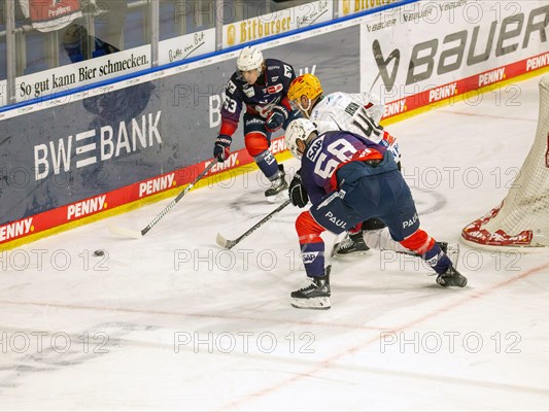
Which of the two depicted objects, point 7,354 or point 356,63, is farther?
point 356,63

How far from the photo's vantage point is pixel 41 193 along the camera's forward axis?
17.8 m

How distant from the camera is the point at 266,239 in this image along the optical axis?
17.9 meters

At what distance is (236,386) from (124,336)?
1.49m

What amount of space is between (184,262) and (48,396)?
12.7 feet

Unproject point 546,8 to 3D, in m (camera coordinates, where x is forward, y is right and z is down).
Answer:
(24.62, 2.46, -1.79)

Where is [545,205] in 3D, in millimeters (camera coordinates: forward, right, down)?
(16637, 1658, -3)

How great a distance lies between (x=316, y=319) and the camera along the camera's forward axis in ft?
49.2

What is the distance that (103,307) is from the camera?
15566mm

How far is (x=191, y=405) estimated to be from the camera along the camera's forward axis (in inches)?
511

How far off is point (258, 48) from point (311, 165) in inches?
203

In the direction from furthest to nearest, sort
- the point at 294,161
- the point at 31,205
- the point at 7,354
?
the point at 294,161, the point at 31,205, the point at 7,354

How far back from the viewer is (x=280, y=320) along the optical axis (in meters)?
15.0

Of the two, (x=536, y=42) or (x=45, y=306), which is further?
(x=536, y=42)

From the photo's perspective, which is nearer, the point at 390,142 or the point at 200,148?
the point at 390,142

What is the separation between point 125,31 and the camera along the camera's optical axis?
18767 mm

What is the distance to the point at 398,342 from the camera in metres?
14.4

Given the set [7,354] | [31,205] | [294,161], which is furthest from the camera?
[294,161]

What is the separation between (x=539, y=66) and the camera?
24.9m

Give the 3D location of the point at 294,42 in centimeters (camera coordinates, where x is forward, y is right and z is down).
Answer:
(2079, 15, -125)

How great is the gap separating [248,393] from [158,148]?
6323 millimetres

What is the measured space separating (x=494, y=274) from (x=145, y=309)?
218 centimetres

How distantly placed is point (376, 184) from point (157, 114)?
4523 millimetres
